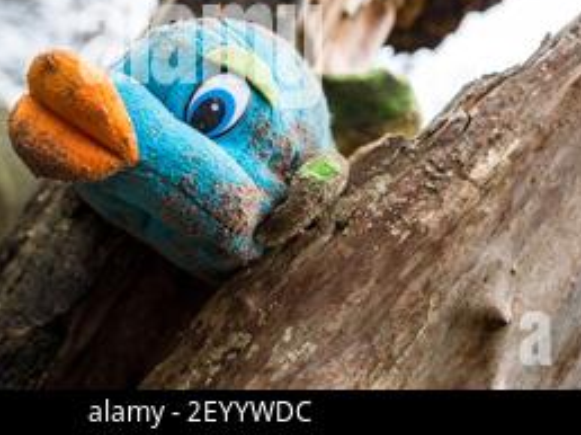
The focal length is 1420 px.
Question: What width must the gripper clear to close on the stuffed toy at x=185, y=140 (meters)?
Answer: 0.117

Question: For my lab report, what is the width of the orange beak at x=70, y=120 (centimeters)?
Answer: 6.2

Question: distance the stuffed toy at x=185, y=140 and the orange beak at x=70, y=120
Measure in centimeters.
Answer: 5.7

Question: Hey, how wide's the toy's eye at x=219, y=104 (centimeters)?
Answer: 3.3

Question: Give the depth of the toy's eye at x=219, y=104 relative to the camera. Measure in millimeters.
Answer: 693

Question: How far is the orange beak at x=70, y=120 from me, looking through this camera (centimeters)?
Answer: 64.7

